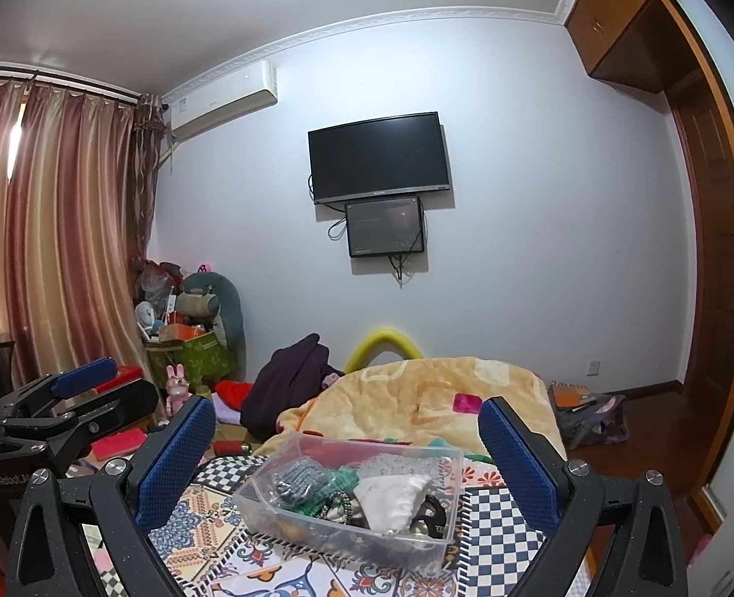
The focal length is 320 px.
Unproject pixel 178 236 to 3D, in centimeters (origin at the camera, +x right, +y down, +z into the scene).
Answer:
(-136.6, -47.1, 198.8)

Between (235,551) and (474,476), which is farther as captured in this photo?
(474,476)

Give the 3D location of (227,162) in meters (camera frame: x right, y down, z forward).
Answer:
(-0.915, -0.919, 1.824)

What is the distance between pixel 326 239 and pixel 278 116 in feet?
2.89

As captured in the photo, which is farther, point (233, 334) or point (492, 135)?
point (233, 334)

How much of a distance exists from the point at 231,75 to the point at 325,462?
2.24 metres

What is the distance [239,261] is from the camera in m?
1.91

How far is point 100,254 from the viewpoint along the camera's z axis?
1412 millimetres

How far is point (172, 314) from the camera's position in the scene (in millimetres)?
1678

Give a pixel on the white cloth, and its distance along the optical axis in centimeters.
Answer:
(395, 496), 29.7 centimeters

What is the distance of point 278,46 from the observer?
1585 mm

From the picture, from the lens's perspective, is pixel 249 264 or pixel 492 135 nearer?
pixel 492 135

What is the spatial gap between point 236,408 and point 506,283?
1462mm

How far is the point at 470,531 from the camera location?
0.979ft

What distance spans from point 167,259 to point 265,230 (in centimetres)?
91.2

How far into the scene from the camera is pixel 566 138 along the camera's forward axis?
1369 mm

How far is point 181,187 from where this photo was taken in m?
1.93

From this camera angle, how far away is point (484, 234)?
1.57 m
